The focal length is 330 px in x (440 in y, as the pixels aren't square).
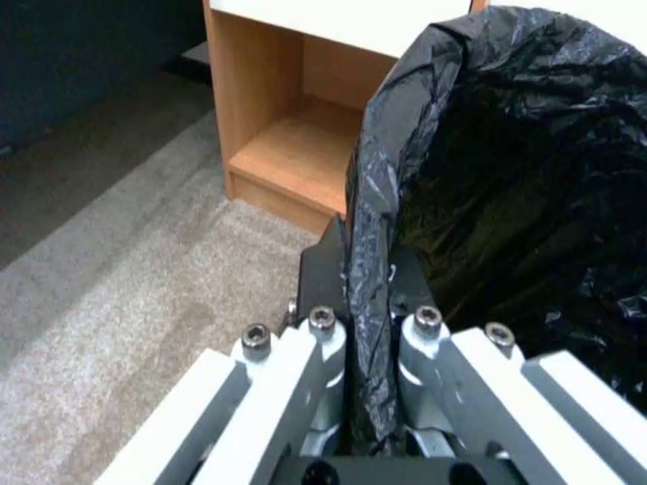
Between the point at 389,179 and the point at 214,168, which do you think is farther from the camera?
the point at 214,168

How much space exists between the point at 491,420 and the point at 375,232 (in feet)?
0.164

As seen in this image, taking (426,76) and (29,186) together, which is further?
(29,186)

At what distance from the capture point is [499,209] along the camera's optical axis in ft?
0.630

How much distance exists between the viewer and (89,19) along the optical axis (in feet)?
1.528

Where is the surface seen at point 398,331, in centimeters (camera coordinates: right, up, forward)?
(2.3, -2.1, 10.0)

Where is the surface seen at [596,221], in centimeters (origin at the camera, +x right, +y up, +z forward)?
(15.2, 0.8, 17.9)

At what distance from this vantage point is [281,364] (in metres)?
0.079

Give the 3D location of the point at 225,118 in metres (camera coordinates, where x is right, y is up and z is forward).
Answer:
(-0.174, 0.166, 0.590)

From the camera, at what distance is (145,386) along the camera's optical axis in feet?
1.422

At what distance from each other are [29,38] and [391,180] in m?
0.531

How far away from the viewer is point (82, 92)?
48.1 centimetres

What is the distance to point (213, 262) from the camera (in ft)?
1.868

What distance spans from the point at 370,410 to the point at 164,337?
46.4cm

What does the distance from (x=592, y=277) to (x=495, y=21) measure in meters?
0.130

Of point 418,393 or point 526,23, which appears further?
point 526,23

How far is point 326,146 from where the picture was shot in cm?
68.2

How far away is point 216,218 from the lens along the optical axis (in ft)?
2.085

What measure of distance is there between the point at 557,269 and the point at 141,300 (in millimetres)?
535

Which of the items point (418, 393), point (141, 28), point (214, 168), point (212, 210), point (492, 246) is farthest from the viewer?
point (214, 168)

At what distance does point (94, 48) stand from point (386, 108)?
543mm

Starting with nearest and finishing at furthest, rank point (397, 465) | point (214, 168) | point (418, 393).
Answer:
point (397, 465)
point (418, 393)
point (214, 168)

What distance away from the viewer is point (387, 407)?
90 mm
